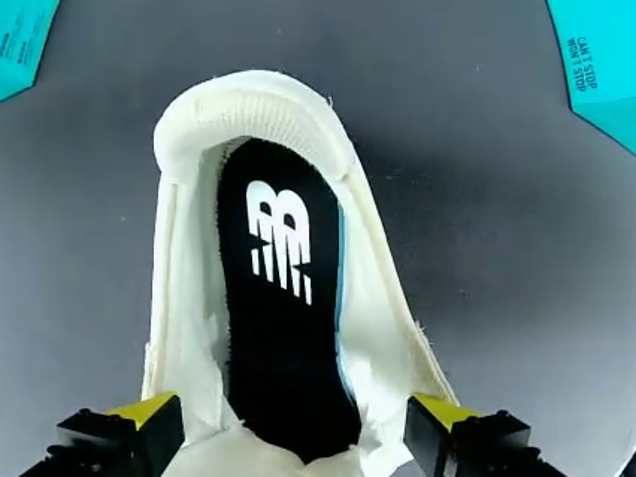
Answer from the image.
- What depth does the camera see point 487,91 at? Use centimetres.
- 18.0 centimetres.
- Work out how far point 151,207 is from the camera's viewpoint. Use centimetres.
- 17.2 centimetres.
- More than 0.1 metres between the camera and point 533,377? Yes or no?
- Yes.
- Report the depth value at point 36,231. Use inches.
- 6.4 inches.
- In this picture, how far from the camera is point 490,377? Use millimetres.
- 210 millimetres.
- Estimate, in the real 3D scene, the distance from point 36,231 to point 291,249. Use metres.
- 0.197 metres.
